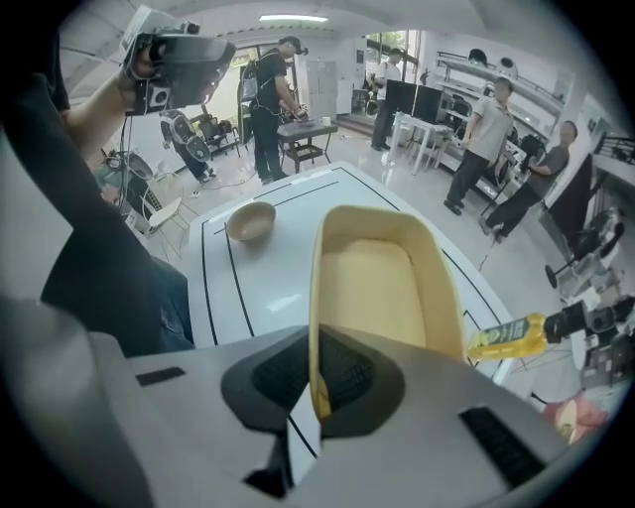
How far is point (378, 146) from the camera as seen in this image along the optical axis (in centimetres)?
230.9

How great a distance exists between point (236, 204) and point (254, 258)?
0.735 ft

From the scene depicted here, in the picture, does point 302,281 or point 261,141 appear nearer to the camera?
point 302,281

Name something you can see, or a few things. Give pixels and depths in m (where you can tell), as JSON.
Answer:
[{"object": "black cap", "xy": [553, 328]}, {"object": "tan rectangular container", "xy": [382, 288]}, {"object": "small tan bowl", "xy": [250, 222], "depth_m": 0.352}]

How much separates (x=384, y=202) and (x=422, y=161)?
288.7 cm

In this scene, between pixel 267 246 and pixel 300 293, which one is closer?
pixel 300 293

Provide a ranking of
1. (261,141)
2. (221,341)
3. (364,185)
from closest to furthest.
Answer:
(221,341), (364,185), (261,141)

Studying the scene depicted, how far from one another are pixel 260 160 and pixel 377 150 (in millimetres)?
2119

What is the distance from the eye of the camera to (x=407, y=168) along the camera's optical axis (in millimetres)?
1993

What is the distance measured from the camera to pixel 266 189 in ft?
1.477

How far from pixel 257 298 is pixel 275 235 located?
148 mm

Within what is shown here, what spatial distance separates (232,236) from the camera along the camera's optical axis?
0.293 m

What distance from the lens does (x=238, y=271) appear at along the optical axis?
11.59 inches

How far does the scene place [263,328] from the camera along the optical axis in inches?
9.11

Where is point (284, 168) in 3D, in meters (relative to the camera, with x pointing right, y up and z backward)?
(-0.506, 1.292, -2.102)

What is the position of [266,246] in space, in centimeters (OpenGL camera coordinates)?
(-11.4, 1.3, -32.5)

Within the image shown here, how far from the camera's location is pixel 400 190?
1.664m

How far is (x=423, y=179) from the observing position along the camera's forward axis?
1.817m
